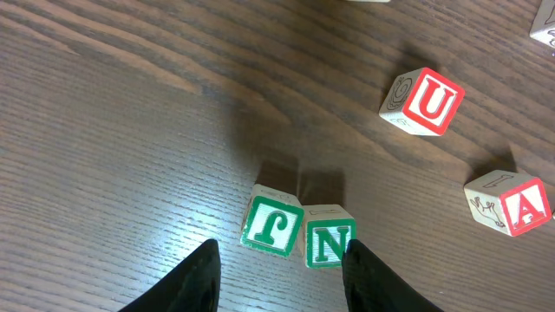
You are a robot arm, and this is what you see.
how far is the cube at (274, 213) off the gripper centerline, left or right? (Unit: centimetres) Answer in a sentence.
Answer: Relative to the jaws, the side-to-side position of the cube at (274, 213) is 0.2 cm left.
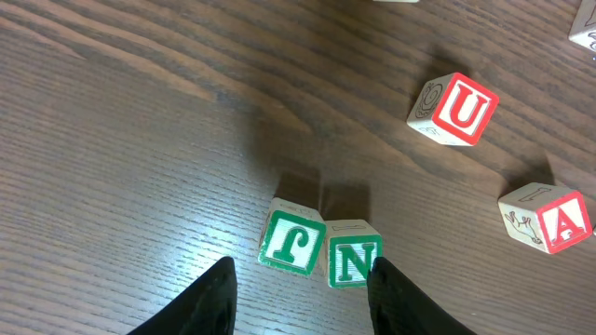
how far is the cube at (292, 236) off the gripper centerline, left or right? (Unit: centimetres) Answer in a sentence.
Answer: Relative to the jaws, the side-to-side position of the cube at (292, 236) is 0.3 cm left.
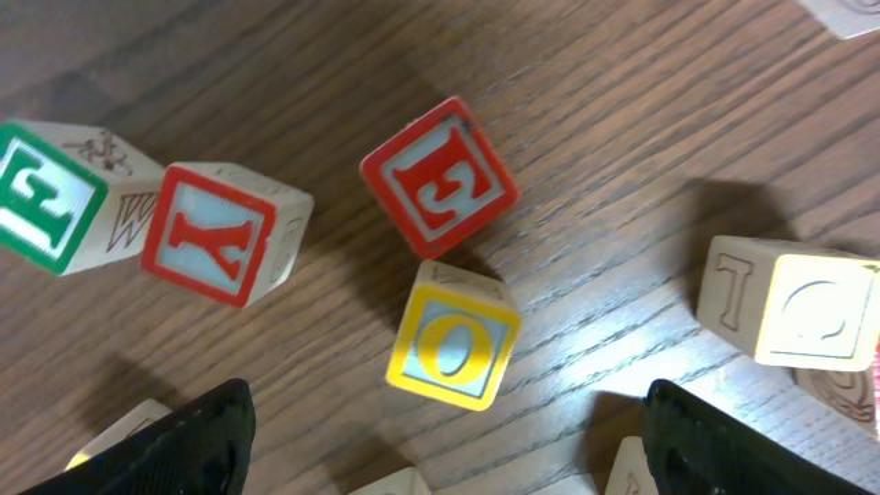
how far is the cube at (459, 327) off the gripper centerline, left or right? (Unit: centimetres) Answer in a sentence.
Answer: Relative to the jaws, the side-to-side position of the cube at (459, 327) is 0.5 cm right.
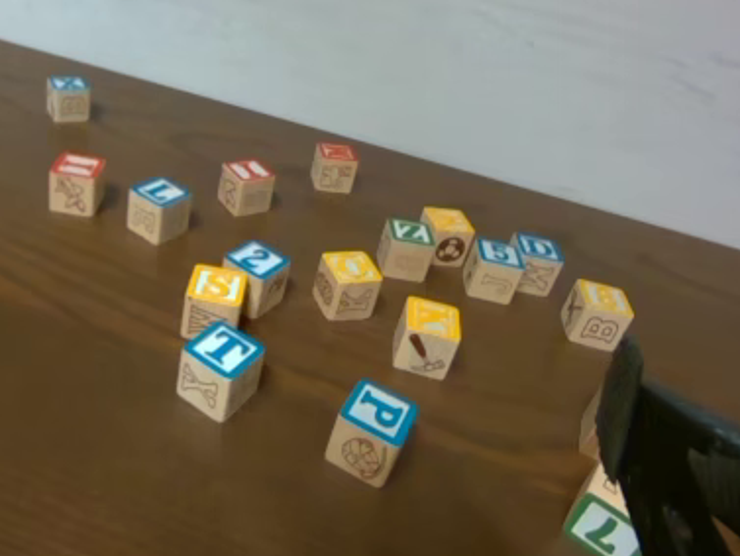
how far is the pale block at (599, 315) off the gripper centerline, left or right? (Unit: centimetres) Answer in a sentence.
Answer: Relative to the jaws, the side-to-side position of the pale block at (599, 315) is 20.3 cm right.
